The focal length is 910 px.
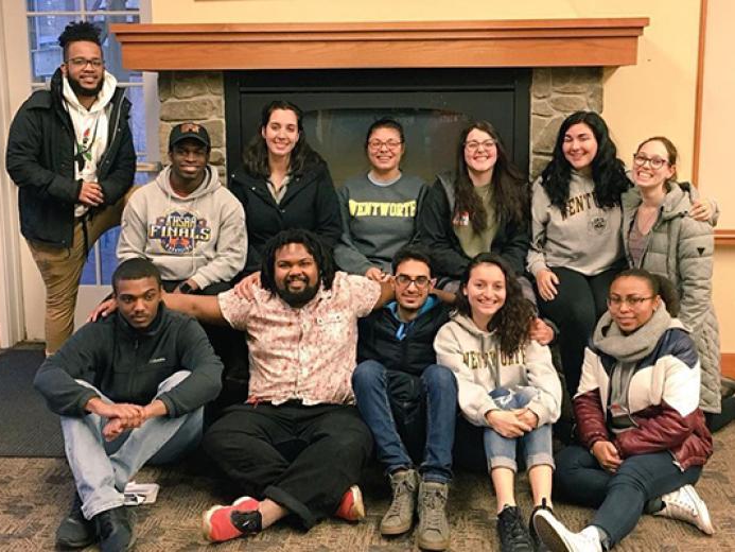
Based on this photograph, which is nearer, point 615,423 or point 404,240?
point 615,423

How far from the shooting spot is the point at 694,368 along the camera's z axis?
8.51 ft

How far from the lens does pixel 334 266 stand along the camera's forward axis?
9.79 ft

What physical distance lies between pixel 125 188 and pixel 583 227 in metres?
1.72

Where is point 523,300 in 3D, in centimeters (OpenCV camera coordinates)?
(47, 8, 276)

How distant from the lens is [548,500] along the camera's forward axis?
248cm

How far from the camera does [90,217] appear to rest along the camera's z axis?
3498 mm

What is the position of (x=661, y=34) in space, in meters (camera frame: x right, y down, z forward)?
(1.15, -0.94, 3.56)

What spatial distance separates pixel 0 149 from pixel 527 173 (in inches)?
93.8

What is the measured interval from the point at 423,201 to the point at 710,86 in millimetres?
1294

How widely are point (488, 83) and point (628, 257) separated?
2.96ft

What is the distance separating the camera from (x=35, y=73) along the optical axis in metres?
4.18

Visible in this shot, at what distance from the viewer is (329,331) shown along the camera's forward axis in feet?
9.17

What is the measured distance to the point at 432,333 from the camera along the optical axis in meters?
2.86

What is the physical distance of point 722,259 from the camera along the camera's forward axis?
3.75 m

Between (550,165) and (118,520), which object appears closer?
(118,520)

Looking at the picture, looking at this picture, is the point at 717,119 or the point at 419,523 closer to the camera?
the point at 419,523

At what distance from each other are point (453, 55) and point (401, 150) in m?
0.43

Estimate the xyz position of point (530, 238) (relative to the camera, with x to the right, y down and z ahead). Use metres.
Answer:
(0.59, -0.14, 3.30)

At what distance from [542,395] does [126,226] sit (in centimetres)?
156

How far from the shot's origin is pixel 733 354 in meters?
3.81
